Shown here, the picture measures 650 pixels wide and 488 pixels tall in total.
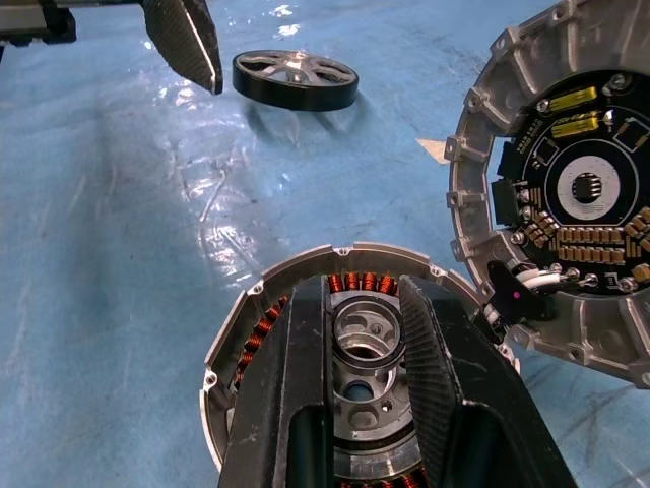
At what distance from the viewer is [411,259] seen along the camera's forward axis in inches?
5.53

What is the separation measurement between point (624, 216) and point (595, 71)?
0.034 meters

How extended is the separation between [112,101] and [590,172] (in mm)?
320

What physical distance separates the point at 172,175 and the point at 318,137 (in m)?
0.092

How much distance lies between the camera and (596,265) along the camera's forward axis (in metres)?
0.099

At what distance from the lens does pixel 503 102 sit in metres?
0.114

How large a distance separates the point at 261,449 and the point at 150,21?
14.0 cm

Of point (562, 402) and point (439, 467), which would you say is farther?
point (562, 402)

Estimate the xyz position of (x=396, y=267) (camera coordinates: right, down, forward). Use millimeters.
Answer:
(27, 8, 143)

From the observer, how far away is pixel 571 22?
9.3cm

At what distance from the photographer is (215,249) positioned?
0.641 ft

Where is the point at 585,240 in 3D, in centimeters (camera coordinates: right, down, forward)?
(6.6, -0.1, 9.9)

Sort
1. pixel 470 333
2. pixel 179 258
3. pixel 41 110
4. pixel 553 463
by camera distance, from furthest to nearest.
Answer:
pixel 41 110
pixel 179 258
pixel 470 333
pixel 553 463

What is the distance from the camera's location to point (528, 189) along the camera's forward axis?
0.114m

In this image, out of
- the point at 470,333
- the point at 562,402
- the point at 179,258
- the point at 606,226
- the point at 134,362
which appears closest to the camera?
the point at 470,333

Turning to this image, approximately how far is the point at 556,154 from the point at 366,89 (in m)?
0.210

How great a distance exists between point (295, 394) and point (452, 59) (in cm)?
32.8

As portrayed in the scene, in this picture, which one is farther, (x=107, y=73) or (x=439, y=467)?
(x=107, y=73)

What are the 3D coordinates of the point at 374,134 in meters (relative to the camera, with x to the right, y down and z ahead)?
(0.035, -0.070, 0.253)

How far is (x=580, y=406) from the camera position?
5.37 inches

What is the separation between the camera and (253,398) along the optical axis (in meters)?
0.064

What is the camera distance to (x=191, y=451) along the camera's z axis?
5.32 inches
